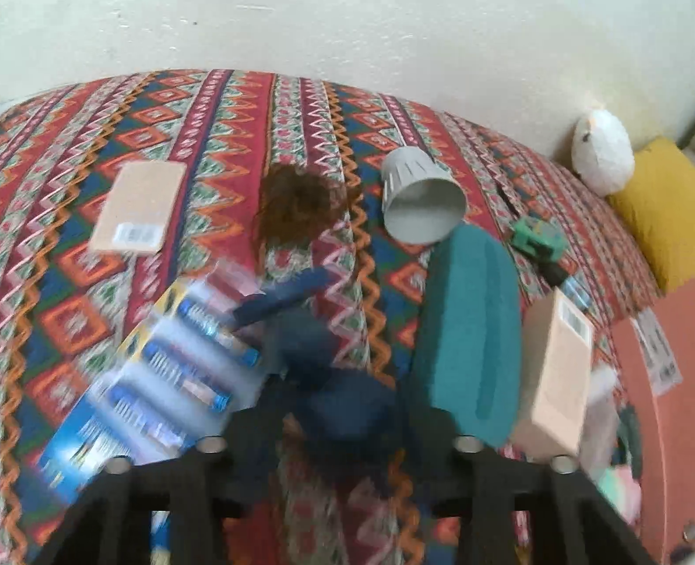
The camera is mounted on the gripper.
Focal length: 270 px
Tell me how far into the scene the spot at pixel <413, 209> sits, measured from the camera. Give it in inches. In camera coordinates, the spot at pixel <413, 209> has a depth of 7.8 in.
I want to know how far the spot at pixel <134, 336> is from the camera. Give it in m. The spot at pixel <134, 336> lies at roughly 0.093 m from the camera.
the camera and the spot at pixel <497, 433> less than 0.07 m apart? no
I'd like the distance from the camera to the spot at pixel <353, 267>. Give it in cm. The spot at pixel <353, 267> lies at roughly 15.8 cm from the camera.
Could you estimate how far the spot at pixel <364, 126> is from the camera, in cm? The estimated depth of the spot at pixel <364, 126> from the camera is 25.1 cm.
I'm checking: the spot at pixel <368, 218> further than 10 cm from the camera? yes
